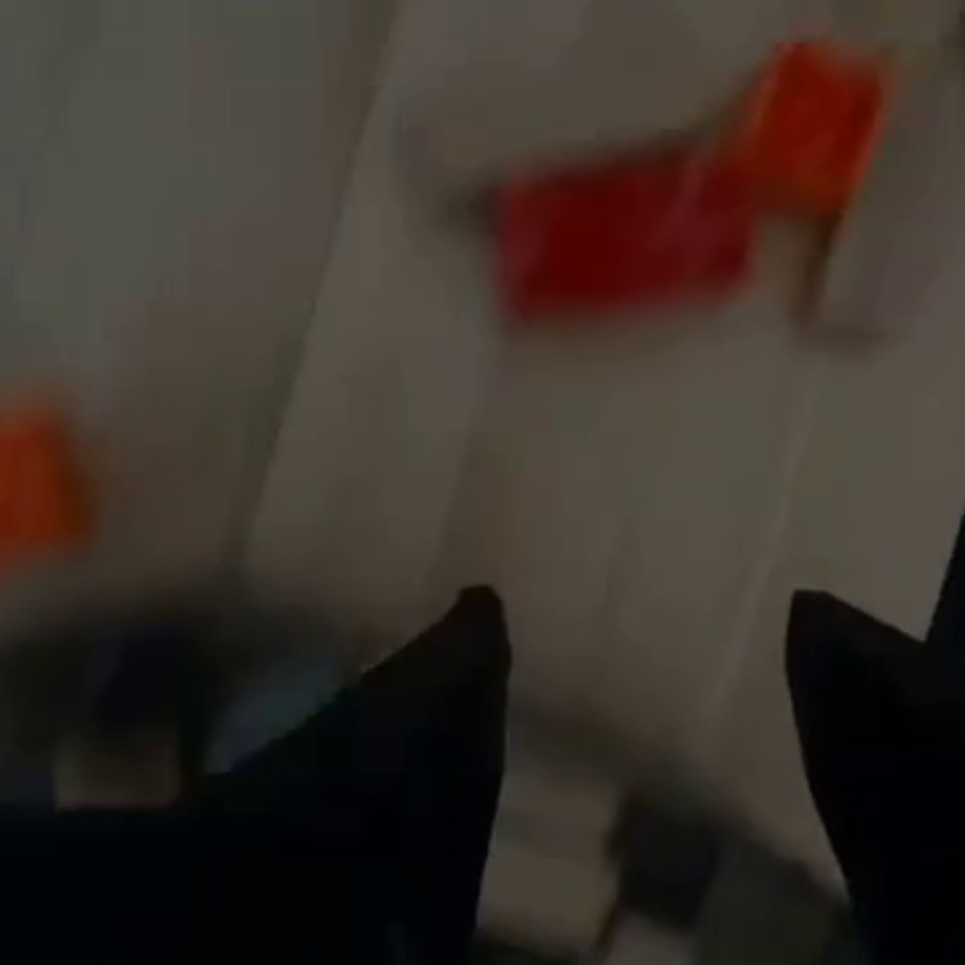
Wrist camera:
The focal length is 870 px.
To bring the orange brick seen at (802, 138) to the red block seen at (623, 237), should the robot move it toward the left or the right side of the image?
=> left
Is the red block seen at (623, 237) too wide to fit between gripper fingers opened all the way to 2 inches? (yes/no)
=> No
